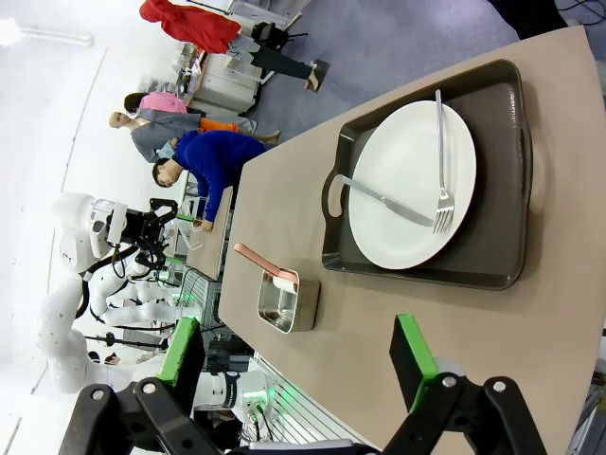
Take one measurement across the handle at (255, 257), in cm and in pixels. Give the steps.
Physical size ≈ 10.9 cm
Endpoints: (235, 244), (279, 273)
Size in pixels = √((279 − 235)² + (273 − 244)²) = 53 px
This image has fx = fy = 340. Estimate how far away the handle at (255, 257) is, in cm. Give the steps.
Distance = focal length × physical size ÷ size in pixels = 340 × 10.9 ÷ 53 = 69.9 cm
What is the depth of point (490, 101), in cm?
39.0
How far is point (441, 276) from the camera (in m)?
0.417
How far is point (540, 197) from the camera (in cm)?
32.2
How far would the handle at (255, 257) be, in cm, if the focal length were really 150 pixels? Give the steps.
Distance = focal length × physical size ÷ size in pixels = 150 × 10.9 ÷ 53 = 30.8 cm
